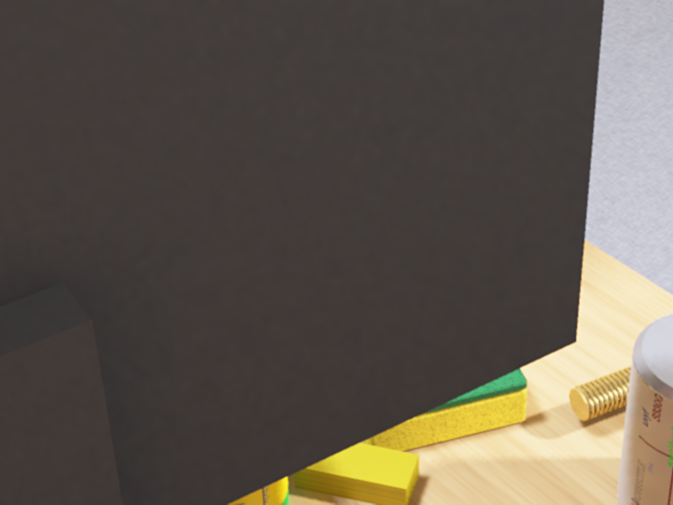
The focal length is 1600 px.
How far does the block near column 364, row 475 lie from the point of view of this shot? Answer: It's about 33.8 in away.
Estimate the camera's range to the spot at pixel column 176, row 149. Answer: The spot at pixel column 176, row 149 sits about 22.7 in away.
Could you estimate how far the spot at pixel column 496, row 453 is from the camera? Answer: I'd say 35.2 in.
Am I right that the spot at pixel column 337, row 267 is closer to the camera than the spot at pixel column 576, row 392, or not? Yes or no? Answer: yes
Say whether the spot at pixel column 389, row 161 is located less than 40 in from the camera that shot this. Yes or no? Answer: yes
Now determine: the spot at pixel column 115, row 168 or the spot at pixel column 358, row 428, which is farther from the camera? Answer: Probably the spot at pixel column 358, row 428.
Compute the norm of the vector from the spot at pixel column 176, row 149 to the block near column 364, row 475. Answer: Roughly 13.1 in in a straight line.
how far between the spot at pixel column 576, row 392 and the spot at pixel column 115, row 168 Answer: Estimated: 15.9 in.
